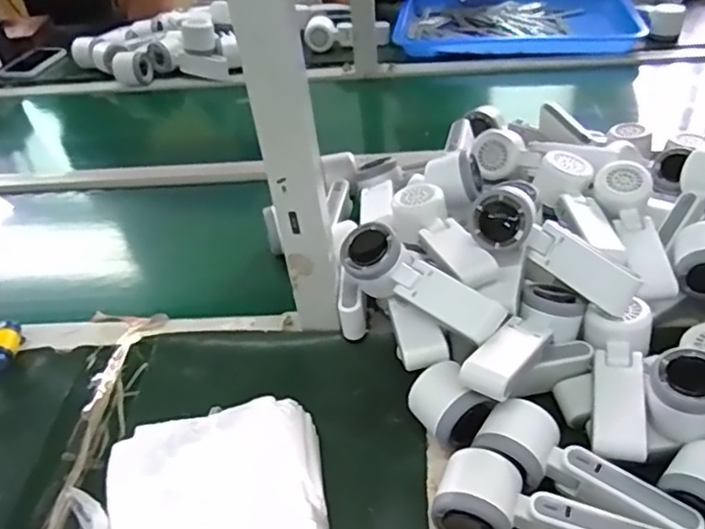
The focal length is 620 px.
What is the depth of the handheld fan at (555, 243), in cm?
55.7
